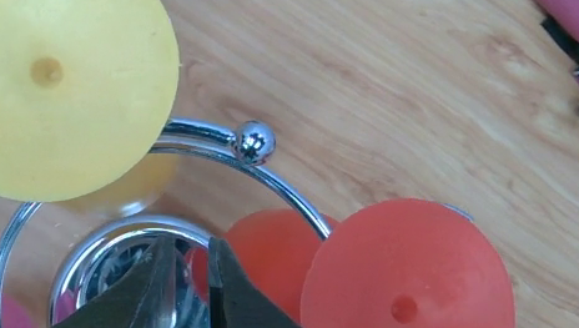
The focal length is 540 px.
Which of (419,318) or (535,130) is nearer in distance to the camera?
(419,318)

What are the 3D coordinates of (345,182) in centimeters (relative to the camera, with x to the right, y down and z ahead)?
(4.4, 1.6, 45.1)

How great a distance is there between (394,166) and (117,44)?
0.346 metres

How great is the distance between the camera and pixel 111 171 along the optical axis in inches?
5.71

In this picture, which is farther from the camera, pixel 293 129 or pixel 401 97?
pixel 401 97

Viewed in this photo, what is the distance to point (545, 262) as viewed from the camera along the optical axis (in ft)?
1.629

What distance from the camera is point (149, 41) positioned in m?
0.153

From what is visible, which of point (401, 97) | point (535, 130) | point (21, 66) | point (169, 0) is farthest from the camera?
point (535, 130)

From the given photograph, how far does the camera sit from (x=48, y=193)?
0.140 meters

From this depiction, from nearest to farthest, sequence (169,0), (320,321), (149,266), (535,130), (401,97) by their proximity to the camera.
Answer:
(149,266) → (320,321) → (169,0) → (401,97) → (535,130)

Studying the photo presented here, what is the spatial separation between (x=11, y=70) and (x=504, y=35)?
1.561 feet

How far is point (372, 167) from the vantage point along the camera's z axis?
1.511ft

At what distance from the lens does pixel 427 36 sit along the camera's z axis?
0.498 meters

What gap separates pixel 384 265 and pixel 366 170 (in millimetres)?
284

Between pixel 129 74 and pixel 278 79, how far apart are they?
30.3 cm

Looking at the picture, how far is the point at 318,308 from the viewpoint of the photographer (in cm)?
17.4

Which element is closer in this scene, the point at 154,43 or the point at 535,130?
the point at 154,43

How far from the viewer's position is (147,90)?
5.96 inches

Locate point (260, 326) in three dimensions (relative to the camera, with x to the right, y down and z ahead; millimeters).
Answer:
(-5, 26, 84)

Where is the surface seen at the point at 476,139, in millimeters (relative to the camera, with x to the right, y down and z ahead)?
(160, -21, 496)

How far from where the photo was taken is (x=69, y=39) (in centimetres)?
14.8

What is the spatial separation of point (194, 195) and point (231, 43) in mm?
129
